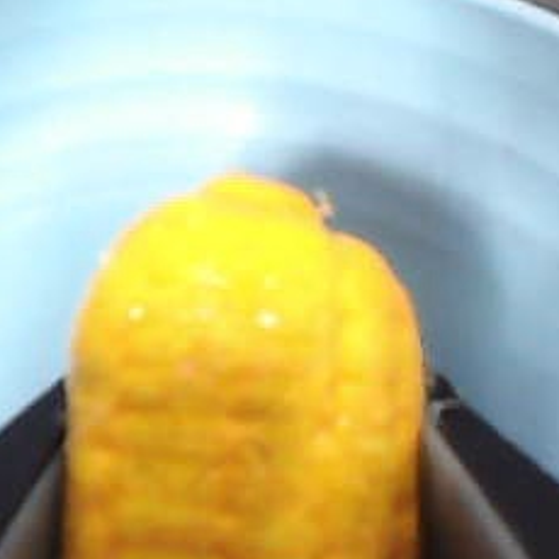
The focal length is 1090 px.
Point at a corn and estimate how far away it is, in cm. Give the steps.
Location: (244, 373)
Opposite edges: (69, 468), (417, 498)
Span in the image = √((417 - 69)² + (498 - 468)²) = 349 px
Real span ≈ 3.4 cm
Distance from the camera = focal length × real span / span in the image = 1090 × 3.4 / 349 = 10.6 cm
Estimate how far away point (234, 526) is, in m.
0.100
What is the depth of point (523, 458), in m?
0.103
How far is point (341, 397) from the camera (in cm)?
10.4
